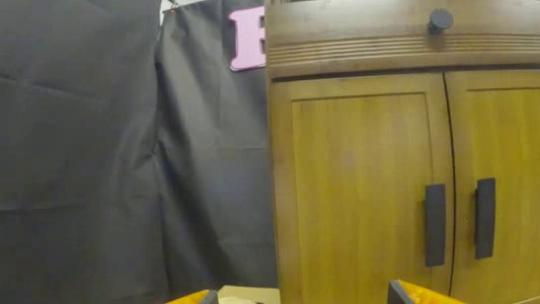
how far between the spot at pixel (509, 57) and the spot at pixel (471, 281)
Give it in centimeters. My estimate is 37.4 centimeters.
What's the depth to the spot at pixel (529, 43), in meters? It's roughly 0.335 meters from the lens.
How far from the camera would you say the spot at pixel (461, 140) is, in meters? The camera is 0.382 meters from the spot at pixel (461, 140).
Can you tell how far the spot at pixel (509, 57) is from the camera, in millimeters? About 350 millimeters.
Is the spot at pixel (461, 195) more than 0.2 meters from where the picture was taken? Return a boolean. true
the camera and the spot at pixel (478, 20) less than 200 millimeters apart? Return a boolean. false
